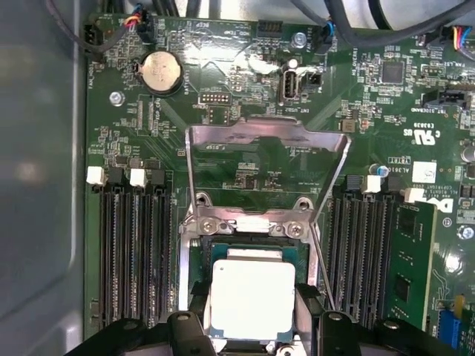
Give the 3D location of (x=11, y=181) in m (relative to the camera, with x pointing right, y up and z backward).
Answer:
(-0.085, 0.000, -0.109)

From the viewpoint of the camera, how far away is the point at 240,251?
151 mm

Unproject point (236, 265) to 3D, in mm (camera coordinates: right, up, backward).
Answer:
(0, -41, -144)

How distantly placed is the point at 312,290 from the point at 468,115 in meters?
0.129

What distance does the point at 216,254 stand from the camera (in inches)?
6.00

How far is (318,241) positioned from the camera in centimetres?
15.9

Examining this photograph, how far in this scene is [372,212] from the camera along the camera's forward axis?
0.520 ft

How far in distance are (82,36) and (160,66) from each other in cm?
4.0

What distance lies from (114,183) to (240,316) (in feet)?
0.298

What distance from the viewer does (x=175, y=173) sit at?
15.9 centimetres

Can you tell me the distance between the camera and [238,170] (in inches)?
6.28

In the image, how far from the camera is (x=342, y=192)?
15.5 cm

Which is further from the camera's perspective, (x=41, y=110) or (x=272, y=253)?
(x=272, y=253)

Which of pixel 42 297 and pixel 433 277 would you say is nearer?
pixel 42 297

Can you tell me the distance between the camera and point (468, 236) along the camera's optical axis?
16.4 centimetres

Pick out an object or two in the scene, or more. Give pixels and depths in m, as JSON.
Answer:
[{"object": "green board", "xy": [245, 67], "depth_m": 0.156}, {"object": "chip", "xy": [252, 297], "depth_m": 0.144}, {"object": "socket", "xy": [207, 261], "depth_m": 0.160}]

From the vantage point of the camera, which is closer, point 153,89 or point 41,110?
point 41,110

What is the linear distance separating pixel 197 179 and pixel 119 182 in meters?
0.040
